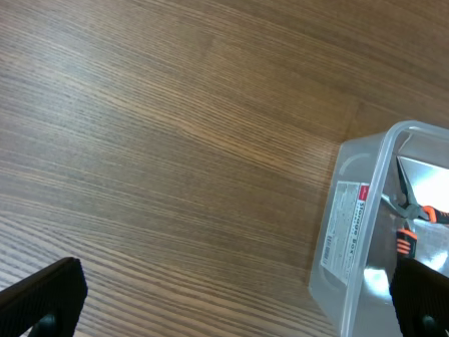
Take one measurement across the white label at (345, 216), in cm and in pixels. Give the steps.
Actual size ~ 7.9 cm
Edge pixels: (333, 273), (353, 182)
Apparent size = sqrt((353 - 333)**2 + (273 - 182)**2) = 93 px
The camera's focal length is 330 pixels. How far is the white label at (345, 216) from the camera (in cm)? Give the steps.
Depth = focal length * actual size / apparent size = 330 * 7.9 / 93 = 28.0 cm
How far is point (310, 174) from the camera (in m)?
0.331
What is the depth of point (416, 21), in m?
0.352
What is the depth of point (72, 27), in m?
0.292
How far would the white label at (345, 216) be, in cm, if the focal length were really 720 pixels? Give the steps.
Depth = focal length * actual size / apparent size = 720 * 7.9 / 93 = 61.2 cm
